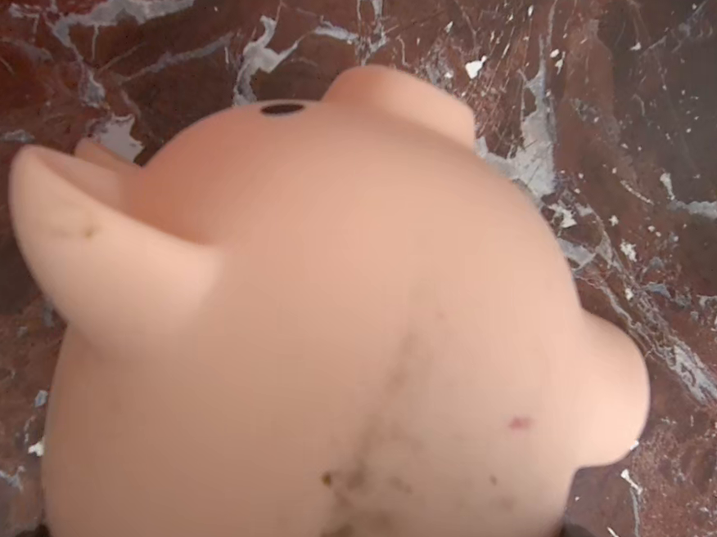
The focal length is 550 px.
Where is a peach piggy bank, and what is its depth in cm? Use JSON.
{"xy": [343, 382], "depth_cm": 7.1}
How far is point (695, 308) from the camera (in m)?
0.213
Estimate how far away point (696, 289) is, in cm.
21.3
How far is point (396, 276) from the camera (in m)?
0.073
